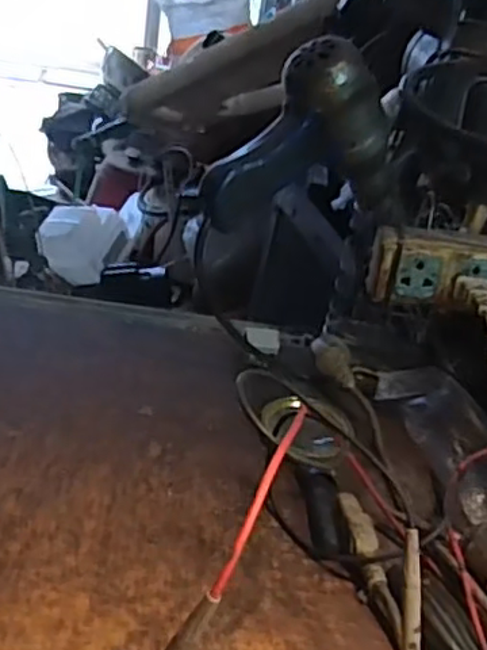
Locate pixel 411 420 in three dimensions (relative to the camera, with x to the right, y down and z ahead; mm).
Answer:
(130, 74, 600)

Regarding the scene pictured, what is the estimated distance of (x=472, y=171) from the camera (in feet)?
1.969

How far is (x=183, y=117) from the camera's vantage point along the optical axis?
6.142ft

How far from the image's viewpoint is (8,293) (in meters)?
0.686

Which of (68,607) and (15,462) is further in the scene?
(15,462)

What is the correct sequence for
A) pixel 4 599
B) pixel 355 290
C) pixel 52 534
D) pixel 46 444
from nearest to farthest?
pixel 4 599 < pixel 52 534 < pixel 46 444 < pixel 355 290

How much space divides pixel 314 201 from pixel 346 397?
1.769 feet

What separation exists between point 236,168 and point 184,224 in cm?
140.8

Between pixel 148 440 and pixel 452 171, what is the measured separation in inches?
12.27

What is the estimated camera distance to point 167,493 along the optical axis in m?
0.495

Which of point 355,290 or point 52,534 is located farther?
point 355,290

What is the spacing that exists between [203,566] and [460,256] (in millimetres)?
288

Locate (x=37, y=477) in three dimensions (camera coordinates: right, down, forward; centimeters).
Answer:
(-12.9, 9.5, 48.5)

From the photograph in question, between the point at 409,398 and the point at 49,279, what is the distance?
1570mm

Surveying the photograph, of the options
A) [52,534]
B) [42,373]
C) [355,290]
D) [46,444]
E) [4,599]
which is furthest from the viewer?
[355,290]

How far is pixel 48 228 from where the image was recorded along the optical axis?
1.987m

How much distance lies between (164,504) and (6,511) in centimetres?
9.5

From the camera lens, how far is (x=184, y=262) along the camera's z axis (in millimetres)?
1988

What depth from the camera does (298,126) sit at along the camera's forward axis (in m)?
0.543

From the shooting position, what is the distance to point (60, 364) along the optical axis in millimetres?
586

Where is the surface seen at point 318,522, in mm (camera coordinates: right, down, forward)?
(47, 124, 490)

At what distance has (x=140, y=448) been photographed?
0.525 m

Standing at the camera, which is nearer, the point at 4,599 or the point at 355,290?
the point at 4,599
